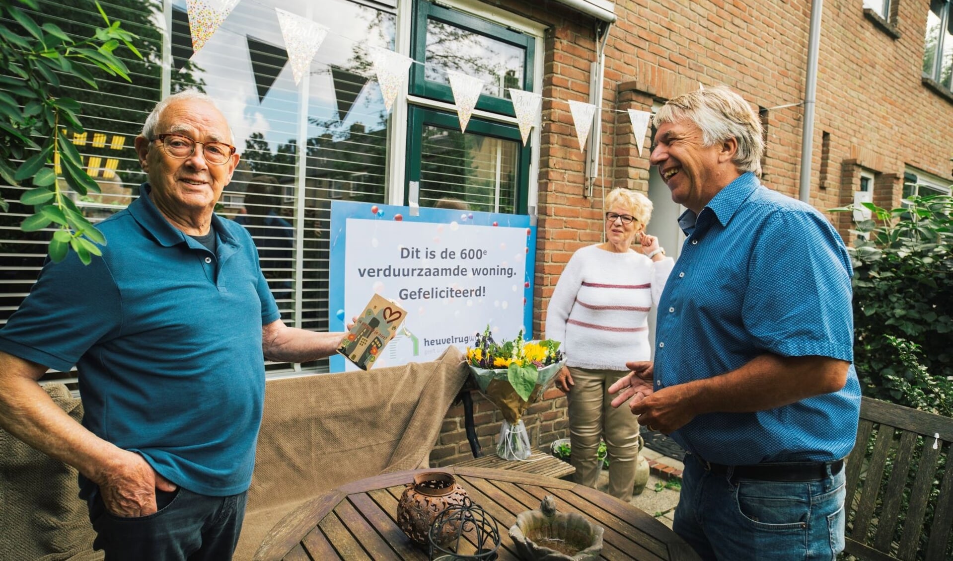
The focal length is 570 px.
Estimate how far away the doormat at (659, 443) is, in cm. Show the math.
Edge pixels: (640, 433), (684, 454)
Actual span ~ 39.8 cm
Span in pixels = sqrt((684 - 640)**2 + (454 - 433)**2) = 49 px
Distance from the camera = focal length * actual span / span in pixels = 570 * 39.8 / 49 = 463.0 cm
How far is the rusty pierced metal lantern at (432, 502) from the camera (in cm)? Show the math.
Edge pixels: (453, 475), (403, 531)
Actual span ~ 21.2 cm
Span in pixels = sqrt((453 - 403)**2 + (531 - 475)**2) = 75 px
Distance from the camera = focal length * actual span / span in pixels = 570 * 21.2 / 75 = 161.1 cm
